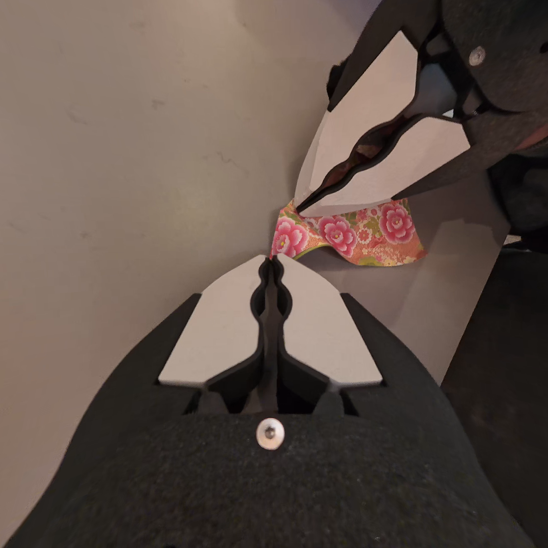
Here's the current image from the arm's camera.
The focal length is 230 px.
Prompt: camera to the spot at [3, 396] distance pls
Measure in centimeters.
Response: 10.4 cm

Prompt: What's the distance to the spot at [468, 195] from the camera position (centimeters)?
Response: 21.4 cm

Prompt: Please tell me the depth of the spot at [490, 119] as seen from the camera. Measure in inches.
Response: 4.2 in

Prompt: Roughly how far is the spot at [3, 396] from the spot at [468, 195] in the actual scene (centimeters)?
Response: 34.8 cm

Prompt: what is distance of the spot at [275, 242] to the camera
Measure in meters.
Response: 0.149 m

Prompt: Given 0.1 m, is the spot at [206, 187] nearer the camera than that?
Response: no

